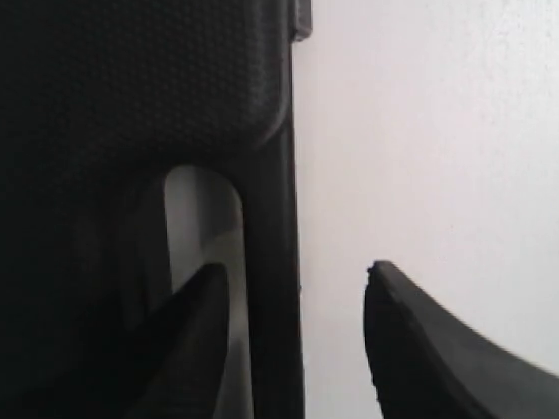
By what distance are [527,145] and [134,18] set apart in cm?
12.6

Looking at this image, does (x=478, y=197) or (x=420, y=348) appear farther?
(x=478, y=197)

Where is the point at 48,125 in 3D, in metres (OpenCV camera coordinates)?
(-0.045, -0.017, 0.099)

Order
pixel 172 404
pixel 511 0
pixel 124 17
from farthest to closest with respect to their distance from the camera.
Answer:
pixel 511 0 > pixel 124 17 > pixel 172 404

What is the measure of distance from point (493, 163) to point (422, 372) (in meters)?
0.10

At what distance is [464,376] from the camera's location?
0.07m

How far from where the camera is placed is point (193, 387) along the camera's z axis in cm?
8.5

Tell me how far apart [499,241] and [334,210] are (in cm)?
5.7

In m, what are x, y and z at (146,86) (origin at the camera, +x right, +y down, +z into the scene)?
(-0.026, -0.024, 0.096)

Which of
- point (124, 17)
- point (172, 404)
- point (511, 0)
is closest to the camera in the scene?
point (172, 404)

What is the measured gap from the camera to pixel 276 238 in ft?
0.35

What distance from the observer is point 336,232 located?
0.544 ft

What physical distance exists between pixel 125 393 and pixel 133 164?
0.05 metres

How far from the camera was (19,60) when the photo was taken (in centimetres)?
9.6

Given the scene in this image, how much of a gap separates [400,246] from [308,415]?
0.233 feet

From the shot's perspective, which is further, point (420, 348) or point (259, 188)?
point (259, 188)

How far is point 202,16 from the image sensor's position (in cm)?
9.3

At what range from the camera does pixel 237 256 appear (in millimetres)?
161

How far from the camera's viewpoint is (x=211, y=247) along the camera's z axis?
16.0 cm

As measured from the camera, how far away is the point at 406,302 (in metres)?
0.10

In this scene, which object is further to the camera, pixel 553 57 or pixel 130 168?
pixel 553 57

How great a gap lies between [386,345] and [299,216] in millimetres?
68

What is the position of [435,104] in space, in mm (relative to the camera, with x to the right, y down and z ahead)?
(49, -33, 155)
